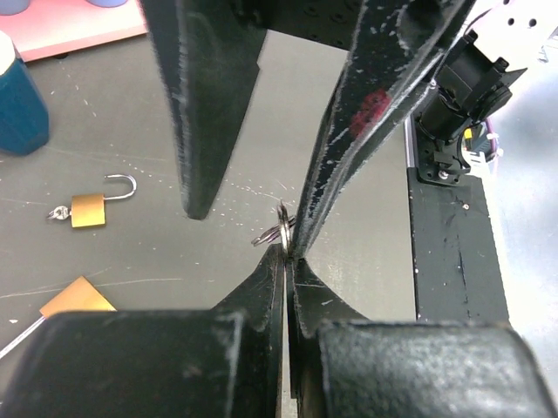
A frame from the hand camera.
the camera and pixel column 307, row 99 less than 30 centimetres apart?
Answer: No.
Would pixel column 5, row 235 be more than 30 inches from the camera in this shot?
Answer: No.
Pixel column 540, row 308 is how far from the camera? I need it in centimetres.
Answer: Roughly 41.3 centimetres.
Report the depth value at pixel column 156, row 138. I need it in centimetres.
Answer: The depth is 42.3 centimetres.
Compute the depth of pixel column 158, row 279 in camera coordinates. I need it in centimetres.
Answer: 34.9 centimetres.
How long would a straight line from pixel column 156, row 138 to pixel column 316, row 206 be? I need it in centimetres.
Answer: ~37.3 centimetres
